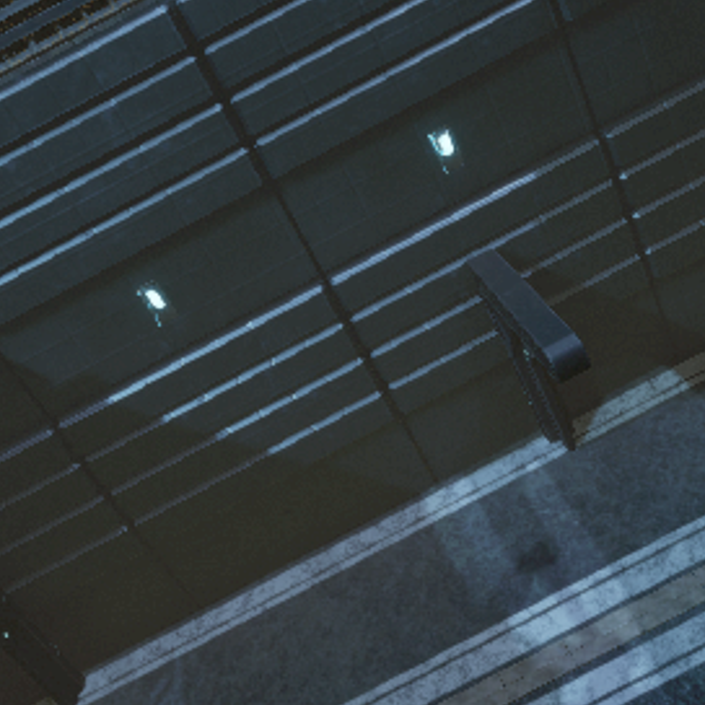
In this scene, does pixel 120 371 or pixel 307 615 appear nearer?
pixel 120 371

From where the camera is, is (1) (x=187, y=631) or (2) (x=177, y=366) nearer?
(2) (x=177, y=366)

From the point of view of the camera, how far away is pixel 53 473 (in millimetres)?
16880

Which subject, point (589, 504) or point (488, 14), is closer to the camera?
point (488, 14)

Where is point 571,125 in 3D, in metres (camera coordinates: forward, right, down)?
(15.66, 4.17, -4.42)

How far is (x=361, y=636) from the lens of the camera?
1747 cm

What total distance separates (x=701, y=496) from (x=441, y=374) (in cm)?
519

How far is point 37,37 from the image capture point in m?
13.0

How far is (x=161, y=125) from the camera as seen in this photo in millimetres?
13645

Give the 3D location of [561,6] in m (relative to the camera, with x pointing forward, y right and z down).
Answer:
(14.23, 3.73, -6.22)

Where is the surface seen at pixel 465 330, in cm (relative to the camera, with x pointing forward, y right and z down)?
(1724, 224, -58)

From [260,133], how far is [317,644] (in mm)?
10191

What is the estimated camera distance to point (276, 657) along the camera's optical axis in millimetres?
17975

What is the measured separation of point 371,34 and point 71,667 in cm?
1482

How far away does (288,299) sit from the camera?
52.9ft

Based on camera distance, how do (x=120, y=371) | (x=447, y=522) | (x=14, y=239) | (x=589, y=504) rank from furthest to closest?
(x=447, y=522)
(x=589, y=504)
(x=120, y=371)
(x=14, y=239)

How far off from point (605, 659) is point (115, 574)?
389 inches

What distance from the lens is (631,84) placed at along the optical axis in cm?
1550

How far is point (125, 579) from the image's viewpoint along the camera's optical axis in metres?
18.8

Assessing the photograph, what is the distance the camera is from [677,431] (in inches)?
702

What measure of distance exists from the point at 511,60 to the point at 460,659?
1083 centimetres

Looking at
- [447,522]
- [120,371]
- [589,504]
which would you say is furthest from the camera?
[447,522]

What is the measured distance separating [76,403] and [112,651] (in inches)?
259
